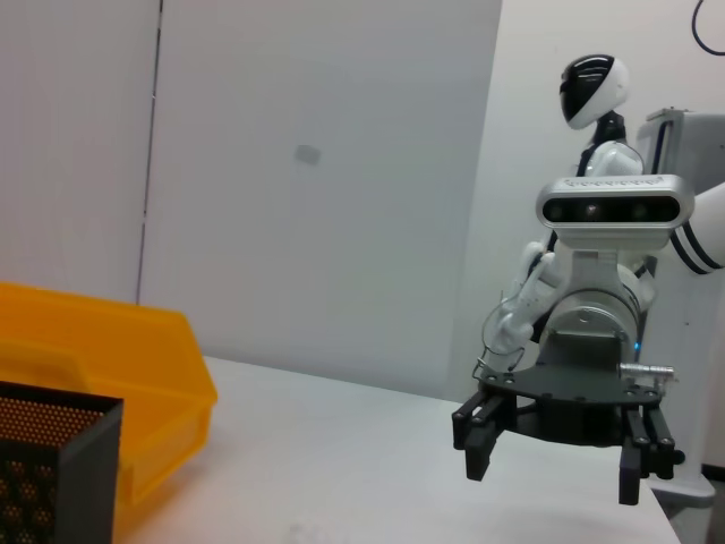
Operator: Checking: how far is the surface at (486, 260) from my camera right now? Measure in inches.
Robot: 101 in.
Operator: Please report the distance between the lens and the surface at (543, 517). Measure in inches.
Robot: 22 in.
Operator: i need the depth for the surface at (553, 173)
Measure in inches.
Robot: 99 in.
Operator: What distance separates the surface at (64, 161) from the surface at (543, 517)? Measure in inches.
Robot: 22 in.
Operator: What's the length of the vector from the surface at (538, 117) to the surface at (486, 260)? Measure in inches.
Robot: 21 in.
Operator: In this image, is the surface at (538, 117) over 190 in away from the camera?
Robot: Nope.
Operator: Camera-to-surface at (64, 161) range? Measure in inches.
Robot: 27 in.
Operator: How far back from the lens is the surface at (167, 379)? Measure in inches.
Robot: 21 in.
